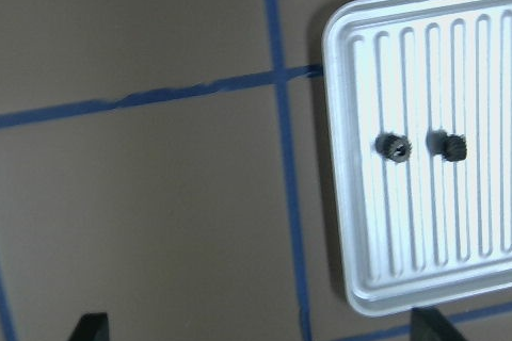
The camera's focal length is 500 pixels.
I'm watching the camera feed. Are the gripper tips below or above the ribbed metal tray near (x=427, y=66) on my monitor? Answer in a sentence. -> In the shot, the gripper tips are below the ribbed metal tray near (x=427, y=66).
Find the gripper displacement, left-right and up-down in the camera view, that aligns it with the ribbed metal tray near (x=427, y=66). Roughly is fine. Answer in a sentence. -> The move is 15 cm to the right and 9 cm up.
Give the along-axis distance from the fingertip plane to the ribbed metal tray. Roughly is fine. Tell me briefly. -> 24 cm in the pointing direction.
